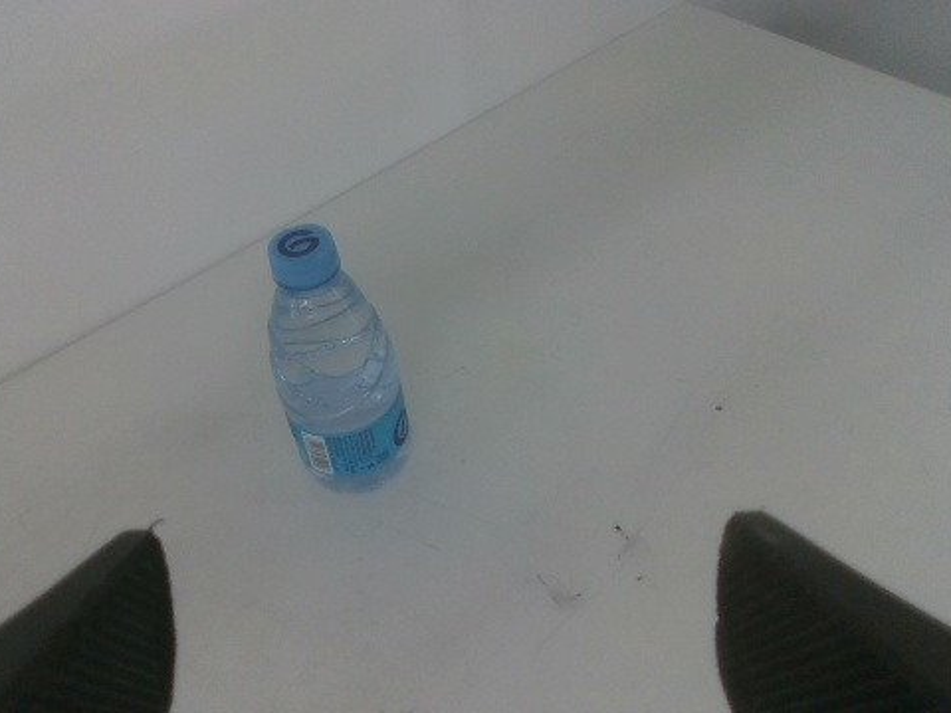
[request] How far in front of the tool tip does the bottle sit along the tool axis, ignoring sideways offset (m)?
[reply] Something like 0.305 m.
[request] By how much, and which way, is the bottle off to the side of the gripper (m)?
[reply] 0.044 m left, roughly.
